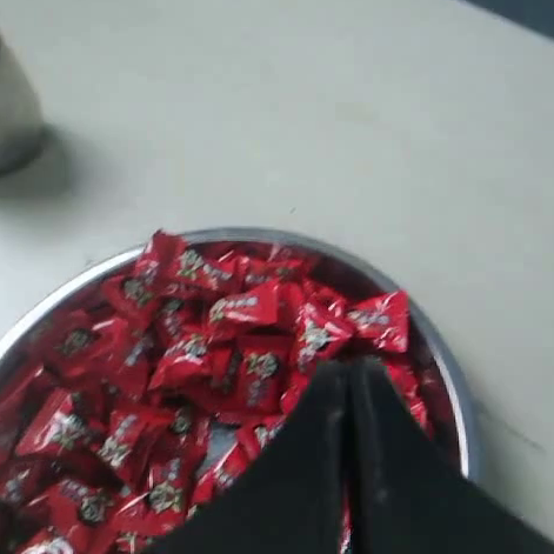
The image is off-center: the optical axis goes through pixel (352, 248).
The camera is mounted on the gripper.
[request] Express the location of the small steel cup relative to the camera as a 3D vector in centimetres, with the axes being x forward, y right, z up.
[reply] (35.3, -20.6, 7.7)
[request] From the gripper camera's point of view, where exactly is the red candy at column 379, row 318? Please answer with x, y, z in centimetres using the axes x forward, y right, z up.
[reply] (28.6, 1.3, -3.5)
